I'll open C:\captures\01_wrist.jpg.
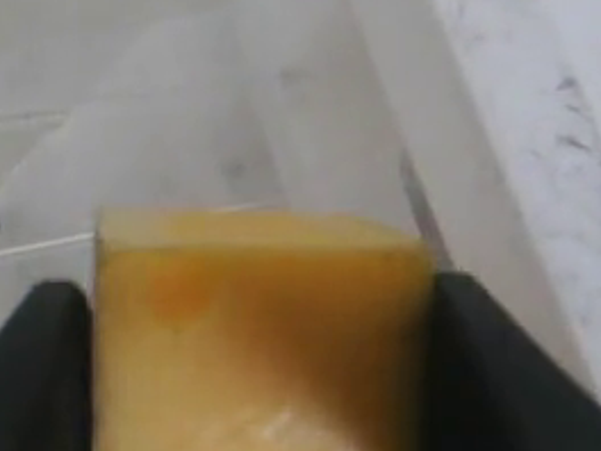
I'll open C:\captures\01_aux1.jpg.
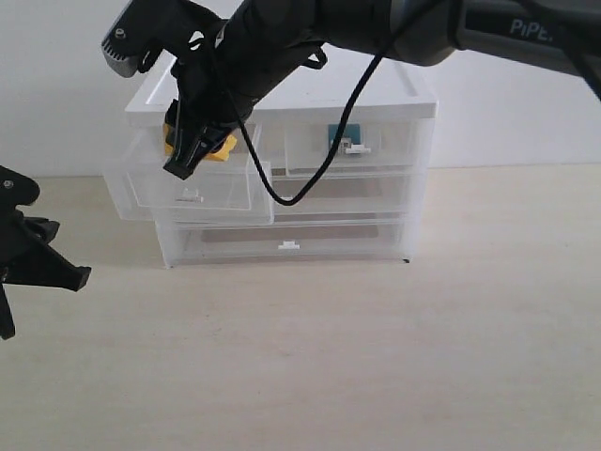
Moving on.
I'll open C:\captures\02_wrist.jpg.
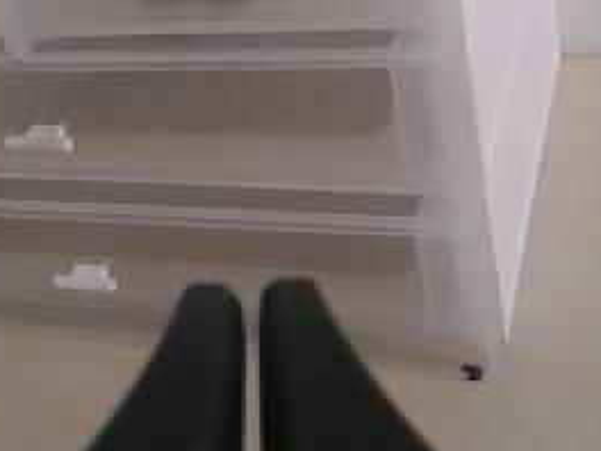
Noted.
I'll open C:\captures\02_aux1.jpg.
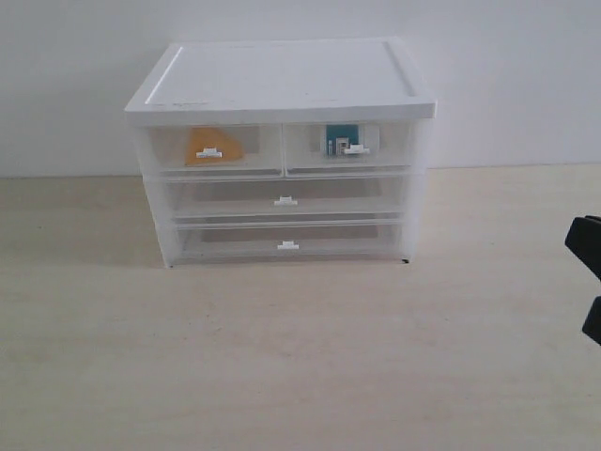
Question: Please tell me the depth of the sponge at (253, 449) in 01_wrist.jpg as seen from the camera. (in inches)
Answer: 4.4 inches

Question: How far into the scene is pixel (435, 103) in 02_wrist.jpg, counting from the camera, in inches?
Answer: 15.6 inches

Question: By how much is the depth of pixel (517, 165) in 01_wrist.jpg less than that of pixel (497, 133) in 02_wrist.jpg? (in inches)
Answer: 11.4 inches

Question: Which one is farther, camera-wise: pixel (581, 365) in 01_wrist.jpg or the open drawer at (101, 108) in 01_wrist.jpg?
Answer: the open drawer at (101, 108) in 01_wrist.jpg

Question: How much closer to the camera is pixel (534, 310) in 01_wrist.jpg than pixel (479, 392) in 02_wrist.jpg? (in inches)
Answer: 11.7 inches

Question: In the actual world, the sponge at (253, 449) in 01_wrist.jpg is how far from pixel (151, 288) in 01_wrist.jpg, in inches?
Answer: 0.7 inches

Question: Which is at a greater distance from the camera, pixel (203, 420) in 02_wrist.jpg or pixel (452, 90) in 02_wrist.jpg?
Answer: pixel (452, 90) in 02_wrist.jpg

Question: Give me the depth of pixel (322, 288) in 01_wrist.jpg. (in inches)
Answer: 4.3 inches

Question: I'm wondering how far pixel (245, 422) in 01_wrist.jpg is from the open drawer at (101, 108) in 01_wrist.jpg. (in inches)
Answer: 11.2 inches

